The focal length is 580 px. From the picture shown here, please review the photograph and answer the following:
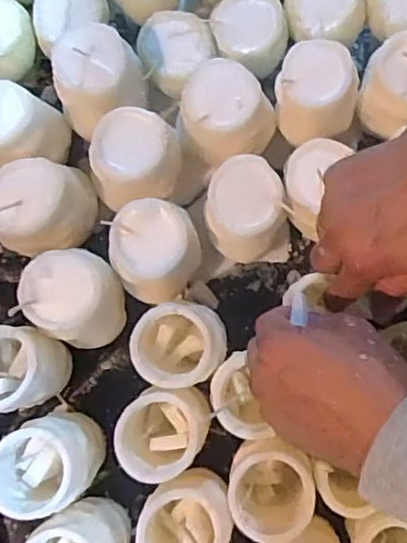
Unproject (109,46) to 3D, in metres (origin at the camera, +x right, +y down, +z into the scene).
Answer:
(-0.076, -0.182, 0.455)

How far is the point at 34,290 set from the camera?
43.8 cm

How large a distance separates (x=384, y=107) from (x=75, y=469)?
0.363 metres

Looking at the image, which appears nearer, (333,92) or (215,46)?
(333,92)

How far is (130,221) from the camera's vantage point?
442mm

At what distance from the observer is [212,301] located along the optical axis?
20.82 inches

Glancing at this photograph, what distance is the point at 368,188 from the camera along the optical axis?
34.6cm

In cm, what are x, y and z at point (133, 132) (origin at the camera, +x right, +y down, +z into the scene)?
(-5.5, -10.9, 44.8)

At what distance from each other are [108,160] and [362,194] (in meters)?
0.202

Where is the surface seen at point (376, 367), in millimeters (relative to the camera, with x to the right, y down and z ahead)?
(96, 53, 320)

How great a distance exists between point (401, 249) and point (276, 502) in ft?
0.791

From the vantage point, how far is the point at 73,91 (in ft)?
1.477

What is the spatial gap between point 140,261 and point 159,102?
0.183 meters

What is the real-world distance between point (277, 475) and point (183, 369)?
0.359 ft

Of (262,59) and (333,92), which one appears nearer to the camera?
(333,92)

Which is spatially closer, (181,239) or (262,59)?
(181,239)

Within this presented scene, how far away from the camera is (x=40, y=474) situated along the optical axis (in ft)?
1.474

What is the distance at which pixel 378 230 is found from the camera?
33.8 centimetres

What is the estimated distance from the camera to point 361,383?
318 millimetres

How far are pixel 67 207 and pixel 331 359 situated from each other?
0.801 ft

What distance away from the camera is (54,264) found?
0.441 metres
